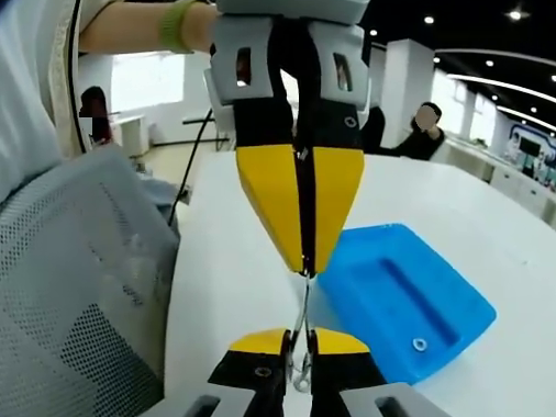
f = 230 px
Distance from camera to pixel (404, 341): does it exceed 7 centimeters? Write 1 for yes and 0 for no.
1
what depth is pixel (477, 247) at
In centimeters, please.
Roughly 30.8 centimeters.
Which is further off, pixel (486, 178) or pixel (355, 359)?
Pixel (486, 178).
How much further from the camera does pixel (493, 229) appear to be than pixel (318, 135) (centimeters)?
Roughly 28.4 centimeters.
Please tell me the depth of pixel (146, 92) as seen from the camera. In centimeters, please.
Roughly 339.6 centimeters.
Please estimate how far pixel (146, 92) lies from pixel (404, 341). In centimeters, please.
Roughly 469.5 centimeters.
